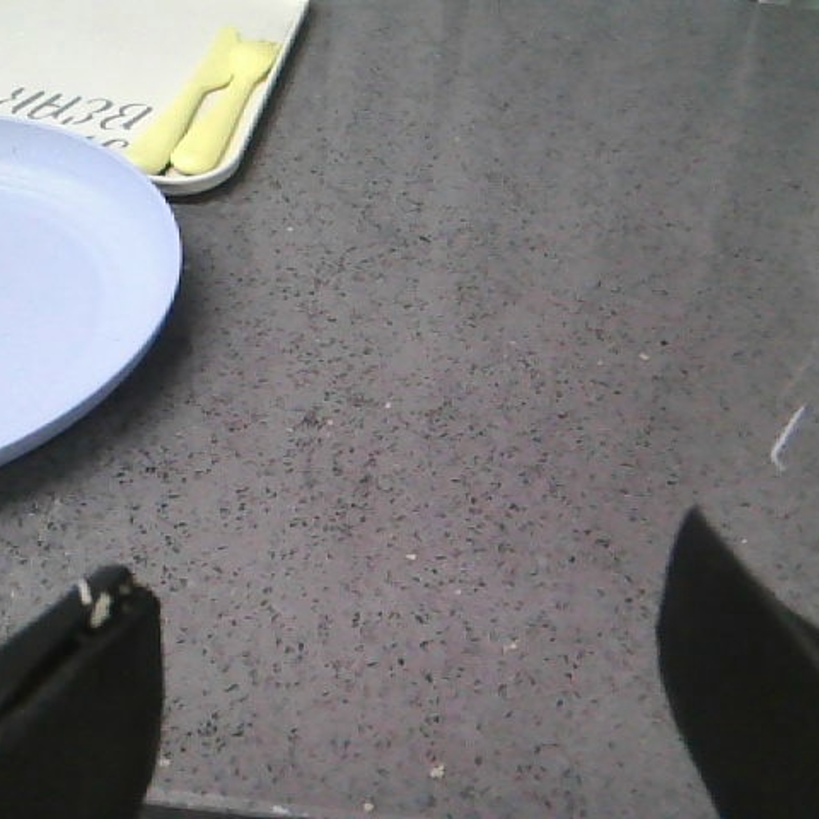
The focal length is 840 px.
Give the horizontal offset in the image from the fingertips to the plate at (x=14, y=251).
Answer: 17.4cm left.
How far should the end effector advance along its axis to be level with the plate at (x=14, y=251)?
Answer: 28.1cm.
